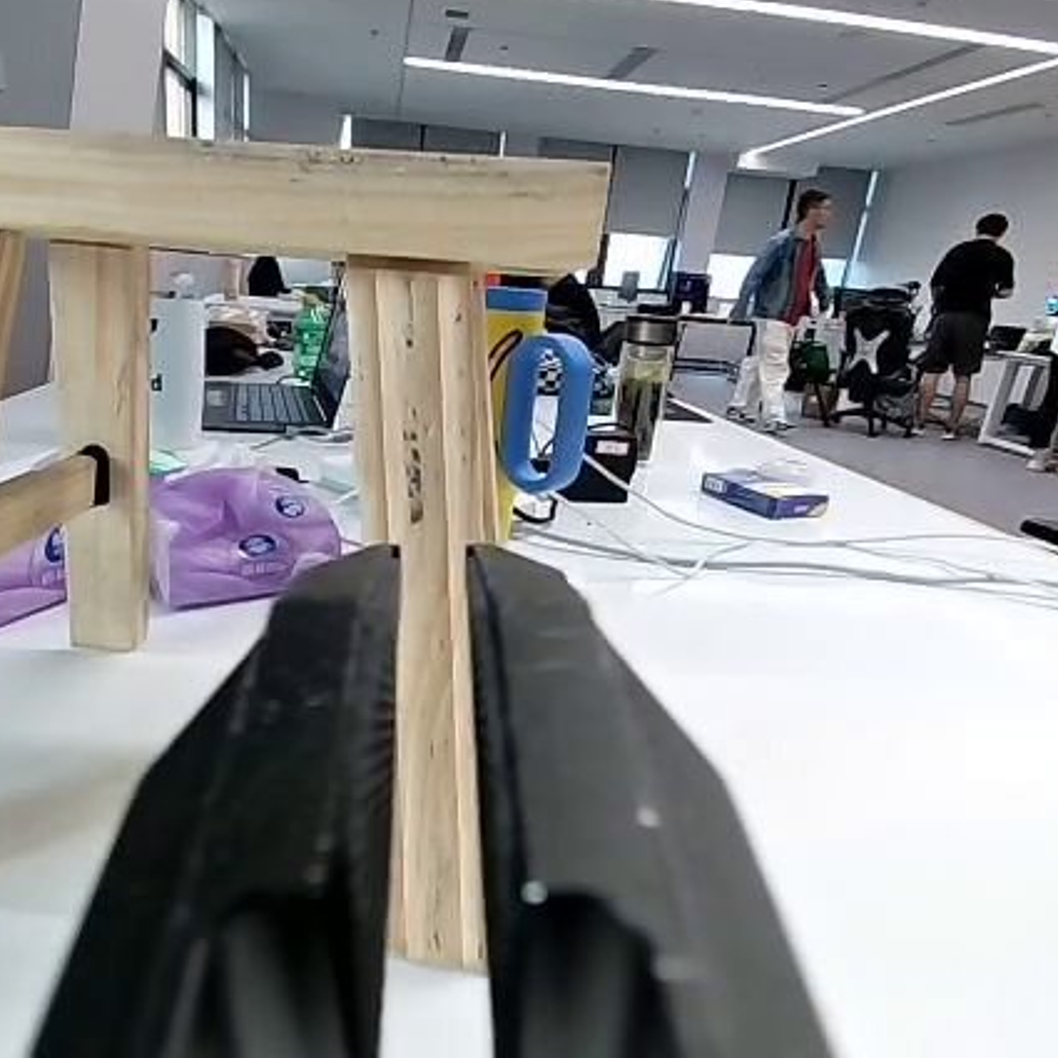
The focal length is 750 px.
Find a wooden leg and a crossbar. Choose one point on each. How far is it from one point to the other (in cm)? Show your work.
Wooden leg: pixel (416, 324), depth ≈ 21.6 cm
Crossbar: pixel (95, 187), depth ≈ 20.9 cm
Difference across the image ≈ 9.6 cm
Depth difference = 21.6 − 20.9 = 0.7 cm
Straight-line distance = √(difference across the image² + depth difference²) = √(9.6² + 0.7²) = 9.6 cm
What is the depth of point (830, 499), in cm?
85.6
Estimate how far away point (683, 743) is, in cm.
6.6
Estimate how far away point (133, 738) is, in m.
0.341
